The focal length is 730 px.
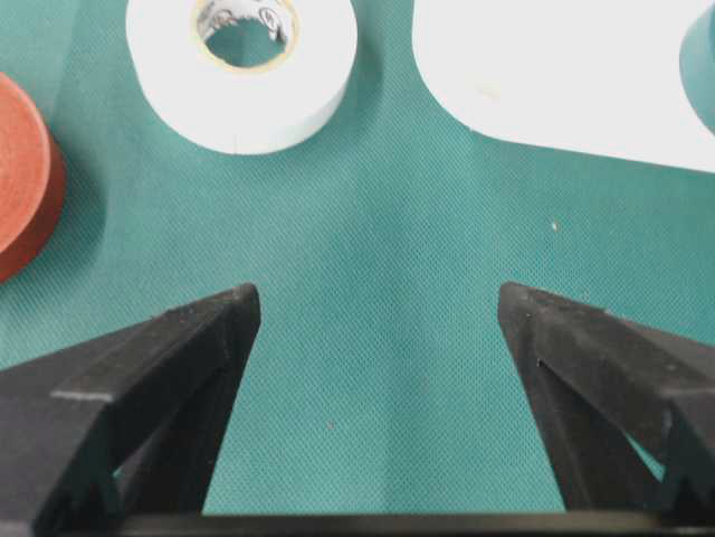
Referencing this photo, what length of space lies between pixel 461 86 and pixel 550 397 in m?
0.12

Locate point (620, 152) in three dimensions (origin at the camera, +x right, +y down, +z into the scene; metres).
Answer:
(0.083, -0.039, 0.225)

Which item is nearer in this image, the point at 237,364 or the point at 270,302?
the point at 237,364

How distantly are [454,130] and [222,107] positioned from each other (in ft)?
0.28

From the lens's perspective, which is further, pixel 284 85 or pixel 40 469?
pixel 284 85

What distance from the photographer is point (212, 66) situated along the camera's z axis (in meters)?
0.24

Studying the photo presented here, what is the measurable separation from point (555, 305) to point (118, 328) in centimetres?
15.0

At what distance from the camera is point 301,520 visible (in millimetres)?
79

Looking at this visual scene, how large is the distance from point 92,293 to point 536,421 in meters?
0.15

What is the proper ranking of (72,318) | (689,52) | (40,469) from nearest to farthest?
(40,469), (72,318), (689,52)

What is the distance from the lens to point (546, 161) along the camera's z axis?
0.27 m

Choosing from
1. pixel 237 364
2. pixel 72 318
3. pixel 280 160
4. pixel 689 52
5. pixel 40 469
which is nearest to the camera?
pixel 40 469

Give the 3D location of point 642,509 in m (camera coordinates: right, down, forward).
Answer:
(0.045, 0.036, 0.113)

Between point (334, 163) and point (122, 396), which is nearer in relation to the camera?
point (122, 396)

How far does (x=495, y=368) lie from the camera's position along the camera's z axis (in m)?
0.24

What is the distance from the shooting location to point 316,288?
0.24 m

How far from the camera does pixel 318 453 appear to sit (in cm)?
22.9

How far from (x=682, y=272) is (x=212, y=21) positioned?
191 millimetres

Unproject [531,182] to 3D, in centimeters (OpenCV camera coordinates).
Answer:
(6.5, -3.5, 26.5)

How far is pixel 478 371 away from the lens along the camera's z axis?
24.3 cm

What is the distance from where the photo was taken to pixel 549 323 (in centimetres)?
12.3

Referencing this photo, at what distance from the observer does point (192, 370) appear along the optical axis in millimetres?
117

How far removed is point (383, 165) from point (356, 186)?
0.01 meters
